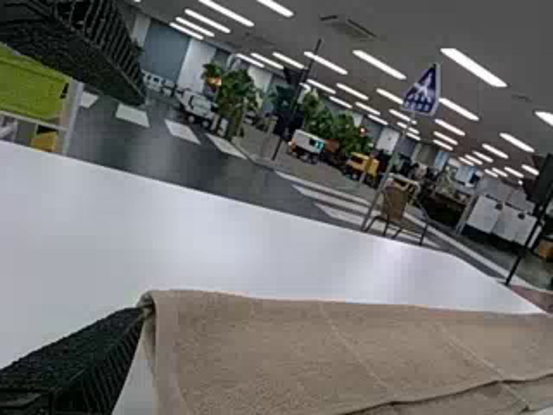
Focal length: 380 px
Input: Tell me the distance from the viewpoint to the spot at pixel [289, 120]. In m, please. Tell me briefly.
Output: Looks like 6.66 m.
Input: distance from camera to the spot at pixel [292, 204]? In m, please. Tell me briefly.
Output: Looks like 4.80 m.
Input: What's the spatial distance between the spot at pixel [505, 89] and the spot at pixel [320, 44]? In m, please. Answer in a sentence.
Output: It comes to 3.06 m.
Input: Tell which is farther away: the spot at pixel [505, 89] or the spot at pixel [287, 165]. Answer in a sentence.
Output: The spot at pixel [287, 165] sits farther back.
